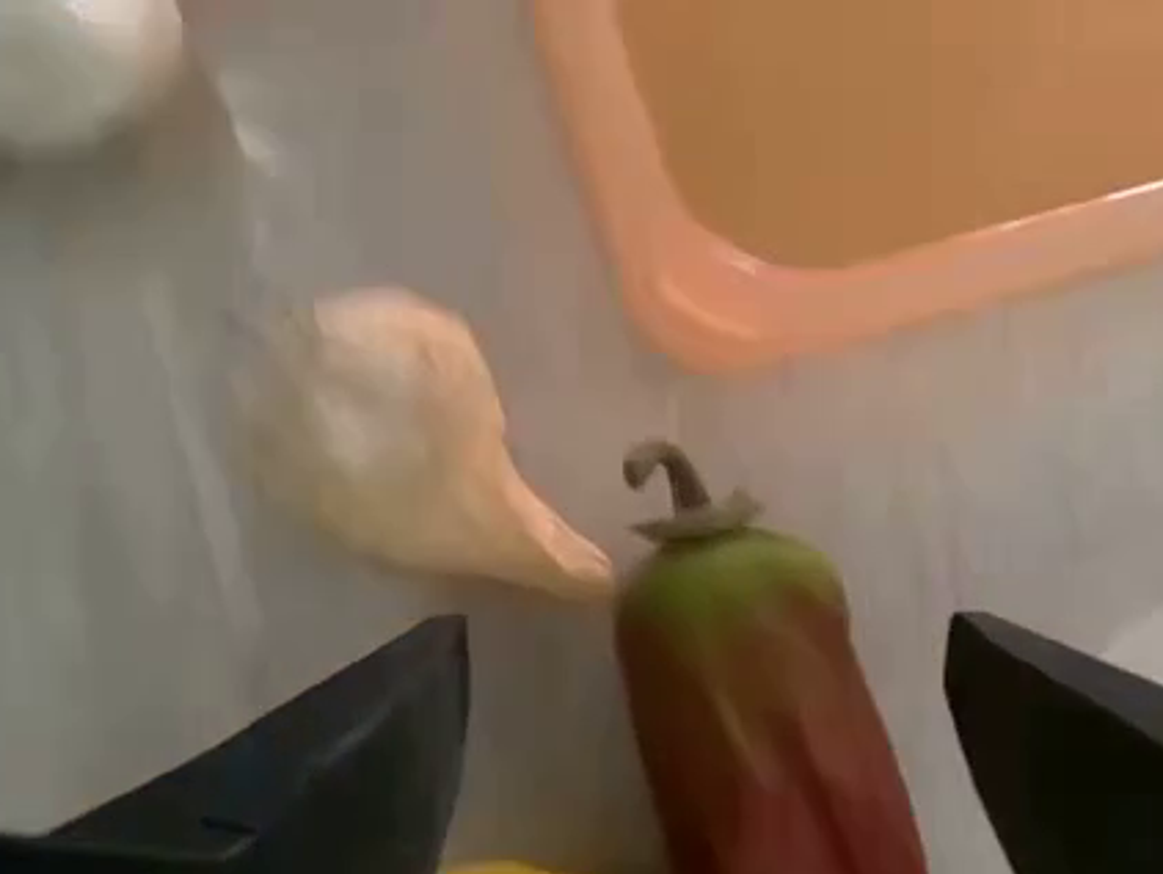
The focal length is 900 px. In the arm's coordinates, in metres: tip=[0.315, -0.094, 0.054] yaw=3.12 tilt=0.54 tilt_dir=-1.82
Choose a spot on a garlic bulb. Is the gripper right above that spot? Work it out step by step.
Garlic bulb: pixel (398, 445)
Spot straight below the gripper: (669, 651)
Gap right in the image ≈ -0.044 m
Gap up in the image ≈ 0.031 m
Image right, in the arm's axes = (cos(yaw), sin(yaw)) = (cos(3.12), sin(3.12)) = (-1.000, 0.022)
Image up, in the arm's axes = (-sin(yaw), cos(yaw)) = (-0.022, -1.000)
Move = gap right · image right + gap up · image up = -0.044 · (-1.000, 0.022) + 0.031 · (-0.022, -1.000) = (0.043, -0.032) m
Goal = tip + move = (0.315, -0.094) + (0.043, -0.032) = (0.358, -0.126) m
Length of the move = √(0.043² + (-0.032)²) = 0.054 m
Lined up (within 0.02 m)? 0.054 ≥ 0.02, so no
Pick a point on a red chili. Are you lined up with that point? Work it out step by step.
Red chili: pixel (767, 720)
Spot straight below the gripper: (669, 651)
Gap right in the image ≈ 0.015 m
Gap up in the image ≈ -0.011 m
Image right, in the arm's axes = (cos(yaw), sin(yaw)) = (cos(3.12), sin(3.12)) = (-1.000, 0.022)
Image up, in the arm's axes = (-sin(yaw), cos(yaw)) = (-0.022, -1.000)
Move = gap right · image right + gap up · image up = 0.015 · (-1.000, 0.022) + (-0.011) · (-0.022, -1.000) = (-0.015, 0.011) m
Goal = tip + move = (0.315, -0.094) + (-0.015, 0.011) = (0.300, -0.083) m
Length of the move = √((-0.015)² + 0.011²) = 0.019 m
Lined up (within 0.02 m)? 0.019 < 0.02, so yes
